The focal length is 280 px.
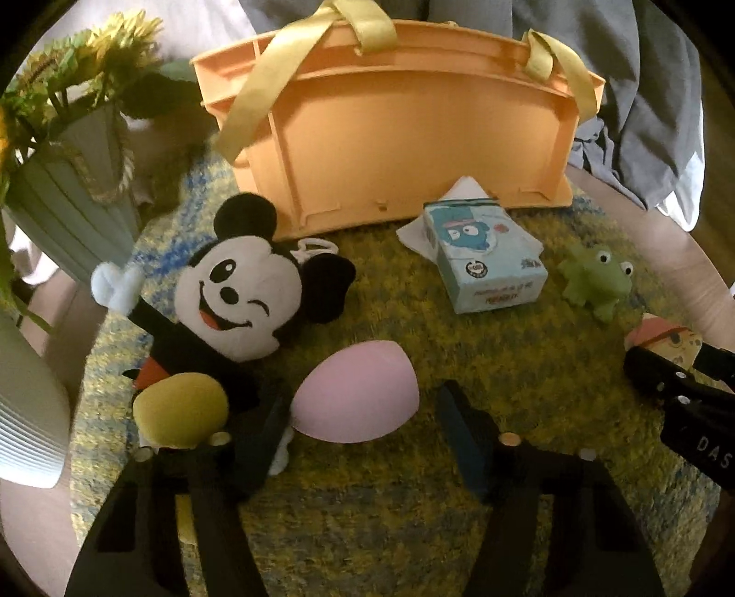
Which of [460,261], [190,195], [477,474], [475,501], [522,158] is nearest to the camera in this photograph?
[477,474]

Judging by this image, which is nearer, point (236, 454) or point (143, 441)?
point (236, 454)

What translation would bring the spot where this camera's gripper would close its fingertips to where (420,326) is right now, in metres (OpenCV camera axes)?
(0.029, -0.027, 0.014)

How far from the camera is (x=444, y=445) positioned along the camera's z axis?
0.108 m

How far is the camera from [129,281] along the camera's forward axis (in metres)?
0.089

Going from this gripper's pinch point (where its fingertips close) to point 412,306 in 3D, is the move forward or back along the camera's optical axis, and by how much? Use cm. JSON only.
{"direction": "forward", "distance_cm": 2.2}

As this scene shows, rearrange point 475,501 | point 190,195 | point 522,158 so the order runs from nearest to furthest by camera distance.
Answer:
point 475,501, point 522,158, point 190,195

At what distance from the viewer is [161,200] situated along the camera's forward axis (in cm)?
26.0

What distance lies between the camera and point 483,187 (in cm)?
19.3

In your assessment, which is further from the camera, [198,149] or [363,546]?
[198,149]

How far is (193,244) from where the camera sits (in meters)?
0.206

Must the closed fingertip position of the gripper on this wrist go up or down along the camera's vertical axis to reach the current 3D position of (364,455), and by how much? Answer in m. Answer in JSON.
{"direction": "down", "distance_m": 0.025}

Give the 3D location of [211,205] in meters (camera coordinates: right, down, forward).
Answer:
(-0.158, -0.110, 0.245)

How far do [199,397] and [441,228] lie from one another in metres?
0.141

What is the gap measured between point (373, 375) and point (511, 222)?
0.124 metres

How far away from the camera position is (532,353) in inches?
5.13

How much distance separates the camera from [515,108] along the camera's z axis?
0.136m

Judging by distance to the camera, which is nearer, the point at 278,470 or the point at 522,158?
the point at 278,470

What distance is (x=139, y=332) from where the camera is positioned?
0.152 metres

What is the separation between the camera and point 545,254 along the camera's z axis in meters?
0.175

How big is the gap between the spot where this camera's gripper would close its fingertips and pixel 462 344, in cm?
5.3

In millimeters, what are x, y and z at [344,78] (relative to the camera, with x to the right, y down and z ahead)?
(-11, -126, 114)

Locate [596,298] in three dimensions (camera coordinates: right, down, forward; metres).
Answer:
(0.146, -0.009, 0.134)

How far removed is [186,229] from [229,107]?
15.7cm

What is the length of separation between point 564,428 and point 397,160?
18.5 centimetres

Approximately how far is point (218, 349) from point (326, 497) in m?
0.076

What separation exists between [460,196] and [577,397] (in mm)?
149
